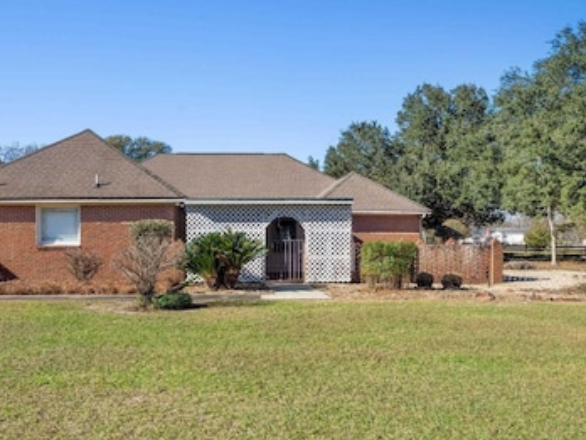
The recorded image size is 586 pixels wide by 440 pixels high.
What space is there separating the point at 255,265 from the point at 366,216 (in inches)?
251

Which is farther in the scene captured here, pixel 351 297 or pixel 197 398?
pixel 351 297

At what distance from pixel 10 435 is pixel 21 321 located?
24.8 feet

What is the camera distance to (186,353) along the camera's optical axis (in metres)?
9.73

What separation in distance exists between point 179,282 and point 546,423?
15.0 m

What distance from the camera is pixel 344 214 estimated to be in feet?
78.3

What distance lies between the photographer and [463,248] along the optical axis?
24079mm

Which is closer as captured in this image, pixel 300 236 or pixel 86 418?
pixel 86 418

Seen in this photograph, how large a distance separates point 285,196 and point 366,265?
16.8ft

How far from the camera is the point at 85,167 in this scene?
22.0 meters

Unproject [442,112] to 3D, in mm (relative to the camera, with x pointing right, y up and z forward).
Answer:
(12287, 8986, 53845)

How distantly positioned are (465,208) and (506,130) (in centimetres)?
634

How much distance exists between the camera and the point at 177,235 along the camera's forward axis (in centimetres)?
2258

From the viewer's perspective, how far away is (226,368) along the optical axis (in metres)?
8.78

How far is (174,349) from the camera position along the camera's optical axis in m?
9.98

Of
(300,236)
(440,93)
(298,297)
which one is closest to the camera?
(298,297)

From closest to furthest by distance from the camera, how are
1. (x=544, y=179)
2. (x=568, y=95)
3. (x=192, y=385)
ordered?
(x=192, y=385)
(x=544, y=179)
(x=568, y=95)

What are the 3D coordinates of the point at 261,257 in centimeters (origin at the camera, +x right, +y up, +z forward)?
(-122, -142, 2311)

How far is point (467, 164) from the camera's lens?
44998 mm

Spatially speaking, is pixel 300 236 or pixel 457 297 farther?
pixel 300 236

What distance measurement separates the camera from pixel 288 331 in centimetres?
1212

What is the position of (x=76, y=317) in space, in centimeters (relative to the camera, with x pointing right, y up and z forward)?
(-489, -221, 1325)

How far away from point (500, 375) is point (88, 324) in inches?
312
